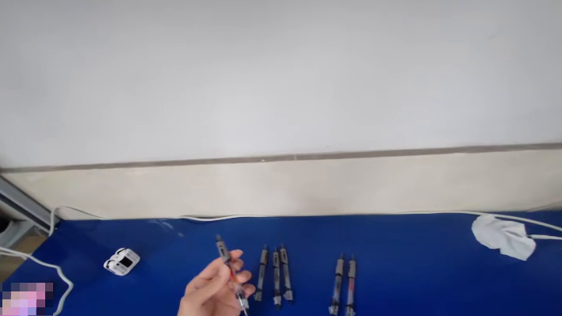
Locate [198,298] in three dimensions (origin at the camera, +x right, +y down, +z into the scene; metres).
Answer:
(-0.099, 0.221, 0.258)

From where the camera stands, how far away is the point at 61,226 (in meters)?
0.554

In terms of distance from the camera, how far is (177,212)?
536mm

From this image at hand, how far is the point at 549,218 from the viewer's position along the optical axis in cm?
54.3

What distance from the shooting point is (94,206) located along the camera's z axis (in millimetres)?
539

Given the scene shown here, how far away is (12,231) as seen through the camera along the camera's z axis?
52.5cm

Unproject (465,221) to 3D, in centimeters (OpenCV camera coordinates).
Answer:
(36.4, 16.8, 50.7)

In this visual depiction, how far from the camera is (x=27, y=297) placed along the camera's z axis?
1.111ft

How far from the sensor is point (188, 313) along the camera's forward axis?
0.819ft

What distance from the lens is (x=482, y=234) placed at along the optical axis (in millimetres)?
468

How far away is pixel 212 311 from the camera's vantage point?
0.920 ft
